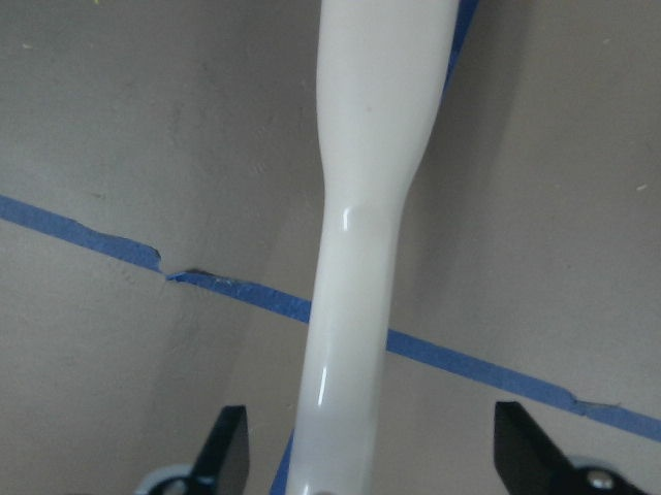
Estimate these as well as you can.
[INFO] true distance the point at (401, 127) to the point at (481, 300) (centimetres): 9.8
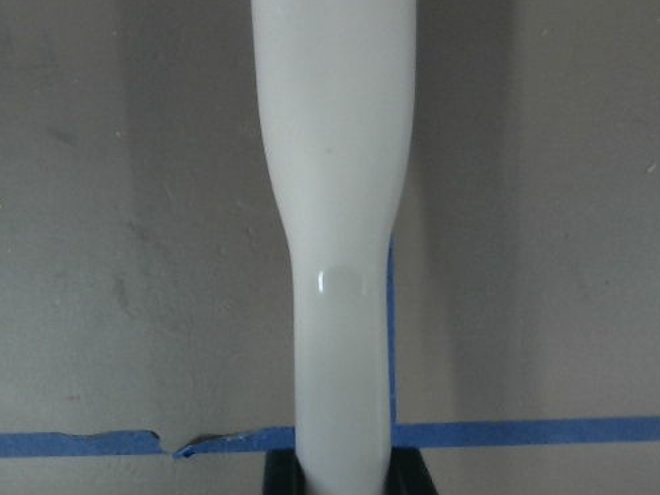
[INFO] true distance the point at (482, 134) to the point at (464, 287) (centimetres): 5.3
